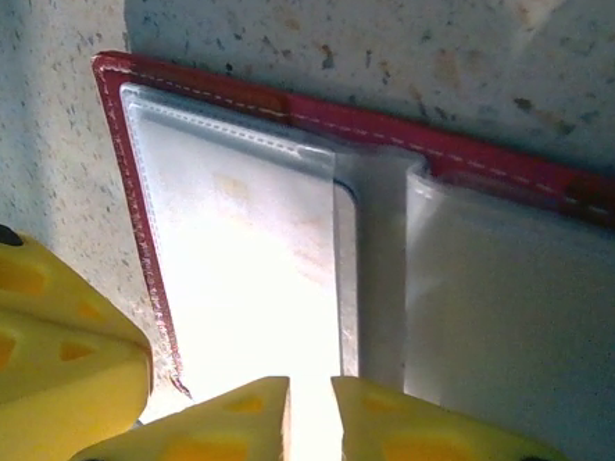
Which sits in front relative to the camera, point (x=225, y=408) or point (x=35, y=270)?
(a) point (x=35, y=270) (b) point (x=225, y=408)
b
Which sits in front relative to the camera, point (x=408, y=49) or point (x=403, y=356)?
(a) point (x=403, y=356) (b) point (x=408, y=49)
b
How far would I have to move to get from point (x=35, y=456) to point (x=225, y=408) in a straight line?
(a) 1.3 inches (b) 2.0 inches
a
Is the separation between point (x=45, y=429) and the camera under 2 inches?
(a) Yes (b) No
b
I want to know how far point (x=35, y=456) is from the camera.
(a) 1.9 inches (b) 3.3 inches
b
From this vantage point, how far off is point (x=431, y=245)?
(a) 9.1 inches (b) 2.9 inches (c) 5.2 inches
b
